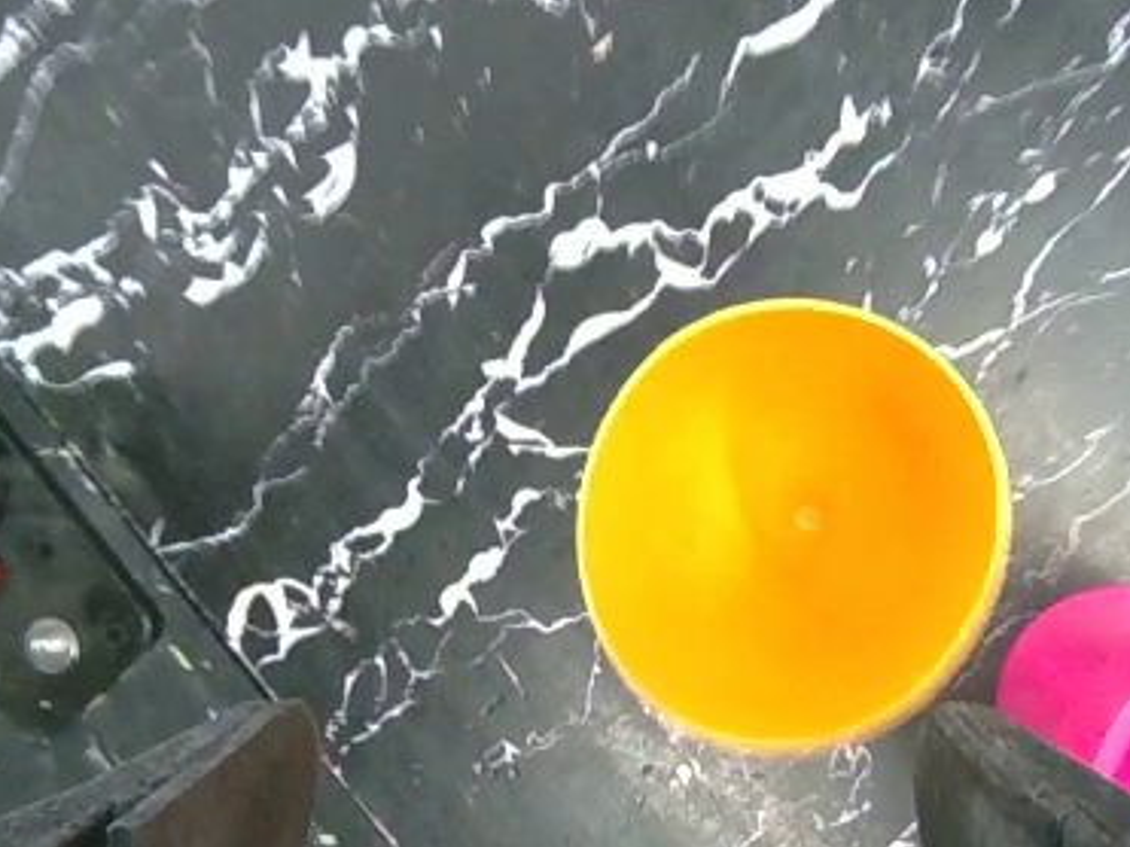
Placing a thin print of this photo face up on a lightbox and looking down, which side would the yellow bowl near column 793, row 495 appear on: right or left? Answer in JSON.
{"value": "right"}
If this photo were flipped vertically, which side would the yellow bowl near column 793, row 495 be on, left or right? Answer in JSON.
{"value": "right"}
